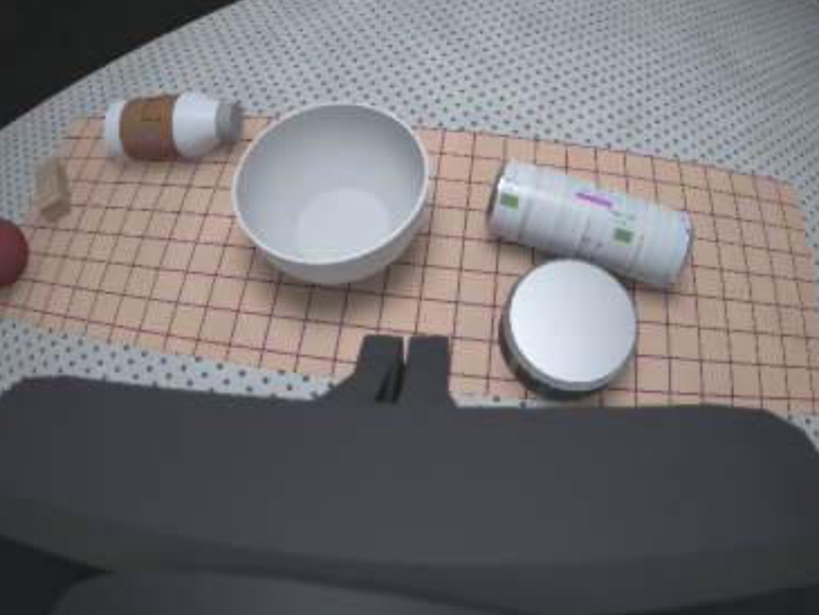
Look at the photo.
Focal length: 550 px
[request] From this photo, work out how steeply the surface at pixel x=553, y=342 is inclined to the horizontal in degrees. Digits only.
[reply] 0
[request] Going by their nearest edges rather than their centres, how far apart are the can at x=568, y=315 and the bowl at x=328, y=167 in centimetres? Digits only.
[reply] 7
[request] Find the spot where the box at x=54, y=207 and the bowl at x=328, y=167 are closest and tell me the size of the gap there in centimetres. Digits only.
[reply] 18
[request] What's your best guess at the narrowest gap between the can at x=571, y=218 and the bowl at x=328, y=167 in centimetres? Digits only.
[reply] 4
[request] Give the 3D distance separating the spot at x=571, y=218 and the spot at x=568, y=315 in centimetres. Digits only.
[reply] 6
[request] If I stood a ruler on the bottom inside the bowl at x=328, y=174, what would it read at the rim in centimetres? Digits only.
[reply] 6
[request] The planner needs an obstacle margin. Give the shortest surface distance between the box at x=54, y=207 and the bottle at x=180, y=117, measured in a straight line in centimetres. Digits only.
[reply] 5
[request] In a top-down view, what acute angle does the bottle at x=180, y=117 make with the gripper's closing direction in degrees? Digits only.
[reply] 1
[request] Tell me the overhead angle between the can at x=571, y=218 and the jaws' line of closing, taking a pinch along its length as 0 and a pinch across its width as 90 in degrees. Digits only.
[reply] 17
